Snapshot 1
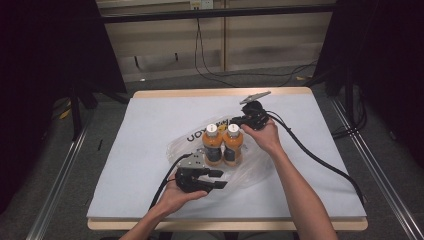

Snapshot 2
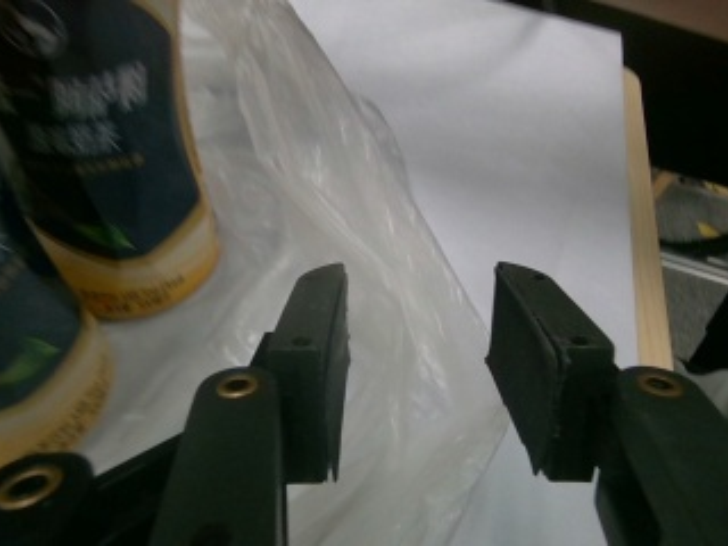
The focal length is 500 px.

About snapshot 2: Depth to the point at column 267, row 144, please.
9.1 in.
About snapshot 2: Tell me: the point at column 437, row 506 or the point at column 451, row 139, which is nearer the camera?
The point at column 437, row 506.
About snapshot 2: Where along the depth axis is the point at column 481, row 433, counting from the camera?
6.2 in.
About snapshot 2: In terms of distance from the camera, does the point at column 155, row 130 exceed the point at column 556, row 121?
No.
